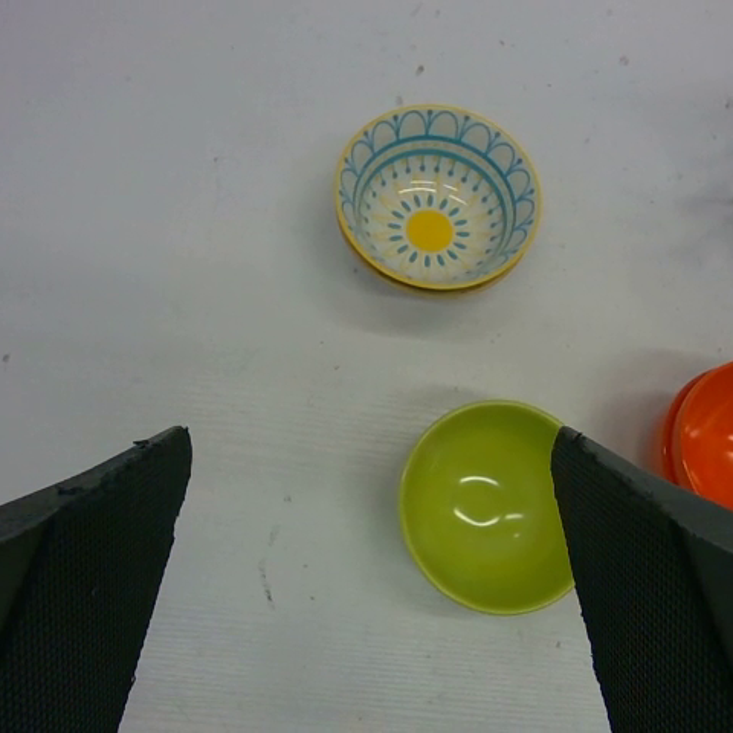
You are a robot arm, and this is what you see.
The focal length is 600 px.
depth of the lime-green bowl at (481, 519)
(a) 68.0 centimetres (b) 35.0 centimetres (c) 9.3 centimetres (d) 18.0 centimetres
b
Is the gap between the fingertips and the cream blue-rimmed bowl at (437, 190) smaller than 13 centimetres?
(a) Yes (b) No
b
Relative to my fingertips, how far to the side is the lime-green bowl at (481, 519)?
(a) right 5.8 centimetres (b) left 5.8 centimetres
a
